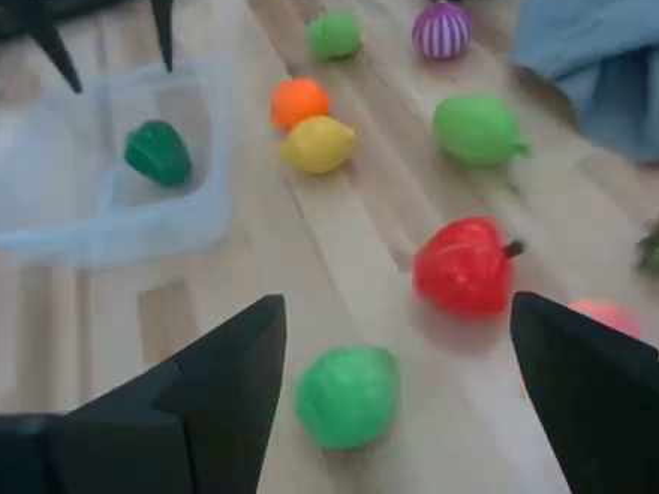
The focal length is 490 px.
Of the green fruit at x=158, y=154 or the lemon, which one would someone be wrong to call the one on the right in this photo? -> the green fruit
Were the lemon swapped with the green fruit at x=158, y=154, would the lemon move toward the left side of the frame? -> yes
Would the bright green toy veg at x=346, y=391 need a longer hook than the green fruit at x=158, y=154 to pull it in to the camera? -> no
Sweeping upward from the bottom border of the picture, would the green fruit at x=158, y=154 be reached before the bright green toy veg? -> no
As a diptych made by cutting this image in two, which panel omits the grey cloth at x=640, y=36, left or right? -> left
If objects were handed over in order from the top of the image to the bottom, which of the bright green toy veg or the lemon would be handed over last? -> the bright green toy veg
